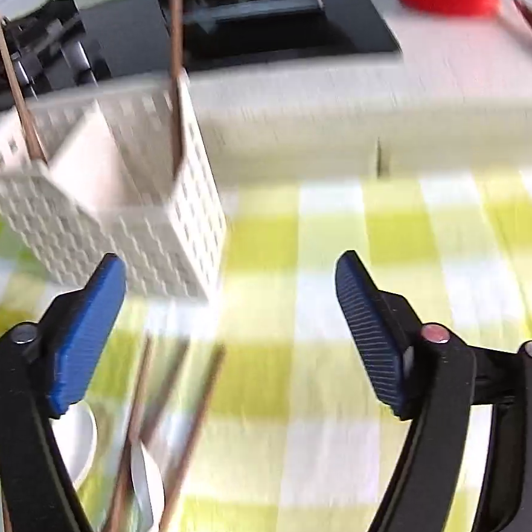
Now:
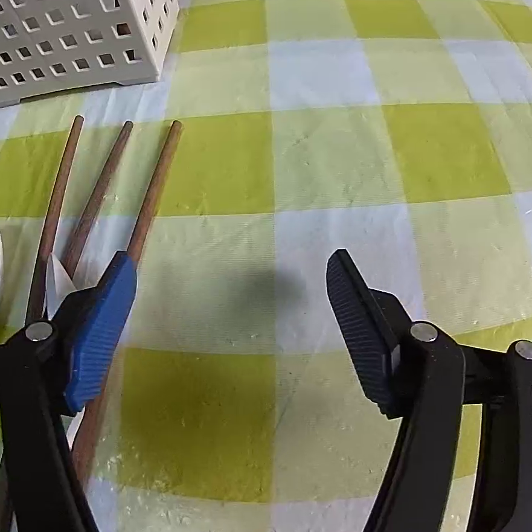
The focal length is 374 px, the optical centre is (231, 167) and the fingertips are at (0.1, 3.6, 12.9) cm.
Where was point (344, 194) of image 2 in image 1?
[337, 414]
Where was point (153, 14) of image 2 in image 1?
[206, 255]
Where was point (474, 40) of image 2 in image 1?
[471, 264]
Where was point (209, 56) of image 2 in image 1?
[251, 280]
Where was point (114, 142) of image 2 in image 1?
[176, 357]
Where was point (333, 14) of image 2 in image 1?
[354, 241]
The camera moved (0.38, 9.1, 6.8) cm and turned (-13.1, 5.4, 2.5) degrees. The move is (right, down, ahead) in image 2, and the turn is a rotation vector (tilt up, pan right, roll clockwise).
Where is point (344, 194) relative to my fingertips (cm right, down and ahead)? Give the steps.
In image 1: (337, 414)
Lens distortion: too large to triangulate
Estimated depth ≈ 15.3 cm
Right of the camera ≈ 4.8 cm
Down from the camera ≈ 1.1 cm
From the fingertips = (right, down, depth) − fingertips = (4.8, 1.1, 15.3) − (0.1, 3.6, 12.9) = (4.7, -2.5, 2.4) cm
Between the fingers? no
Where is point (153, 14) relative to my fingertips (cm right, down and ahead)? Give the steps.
In image 1: (206, 255)
Lens distortion: too large to triangulate
Estimated depth ≈ 19.5 cm
Right of the camera ≈ -4.4 cm
Down from the camera ≈ -8.6 cm
From the fingertips = (right, down, depth) − fingertips = (-4.4, -8.6, 19.5) − (0.1, 3.6, 12.9) = (-4.5, -12.2, 6.6) cm
Between the fingers? no
